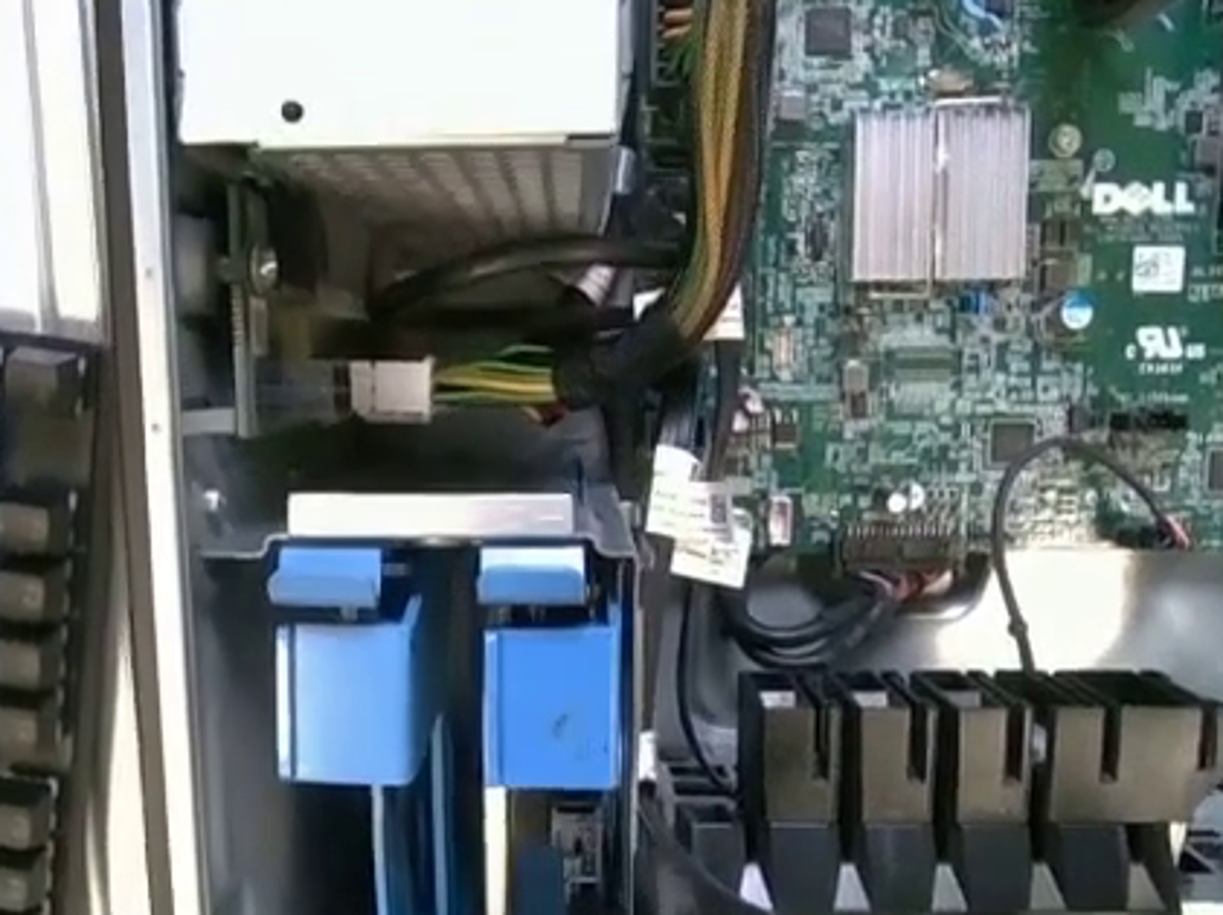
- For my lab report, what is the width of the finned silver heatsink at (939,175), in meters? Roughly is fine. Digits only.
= 0.04
